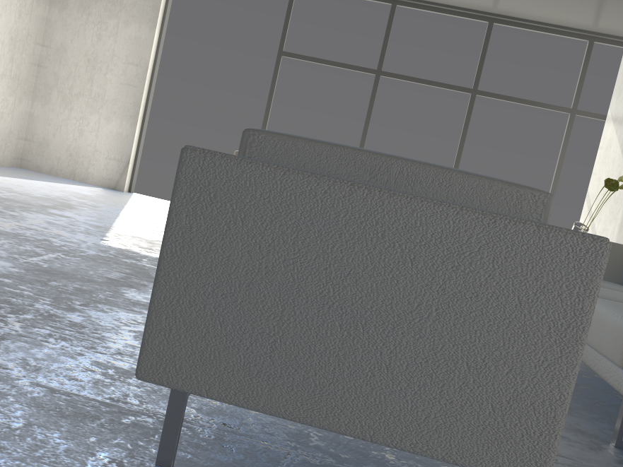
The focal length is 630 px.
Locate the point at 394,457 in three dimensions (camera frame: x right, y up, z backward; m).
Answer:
(0.19, -0.51, -1.45)

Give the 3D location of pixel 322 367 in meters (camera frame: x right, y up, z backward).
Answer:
(0.02, -0.23, -1.10)

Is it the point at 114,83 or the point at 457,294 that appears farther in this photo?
the point at 114,83

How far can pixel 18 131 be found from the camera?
6425mm

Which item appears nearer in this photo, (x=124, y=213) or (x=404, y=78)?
(x=124, y=213)

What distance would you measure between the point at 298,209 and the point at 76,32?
244 inches

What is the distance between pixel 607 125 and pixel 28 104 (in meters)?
5.55

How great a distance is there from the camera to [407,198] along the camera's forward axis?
1.07 m

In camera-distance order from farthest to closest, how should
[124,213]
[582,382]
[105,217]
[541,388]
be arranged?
[124,213] > [105,217] > [582,382] > [541,388]

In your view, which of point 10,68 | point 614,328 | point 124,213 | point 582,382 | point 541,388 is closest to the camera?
point 541,388

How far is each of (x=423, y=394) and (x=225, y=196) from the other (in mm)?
483

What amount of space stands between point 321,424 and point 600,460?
105 cm

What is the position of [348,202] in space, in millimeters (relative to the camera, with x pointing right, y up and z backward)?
(64, 53, -1075)

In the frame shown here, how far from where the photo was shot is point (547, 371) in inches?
41.7

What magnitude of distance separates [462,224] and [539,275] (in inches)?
6.0

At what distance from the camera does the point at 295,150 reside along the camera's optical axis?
1144 mm

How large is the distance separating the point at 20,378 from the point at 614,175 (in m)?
4.43

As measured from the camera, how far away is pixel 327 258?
1.09 m

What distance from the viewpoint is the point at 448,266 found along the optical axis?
1.07 m

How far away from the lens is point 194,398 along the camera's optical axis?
152cm

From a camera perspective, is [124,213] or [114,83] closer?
[124,213]

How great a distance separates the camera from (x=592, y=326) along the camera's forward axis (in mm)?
2172

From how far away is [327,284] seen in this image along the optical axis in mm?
1089
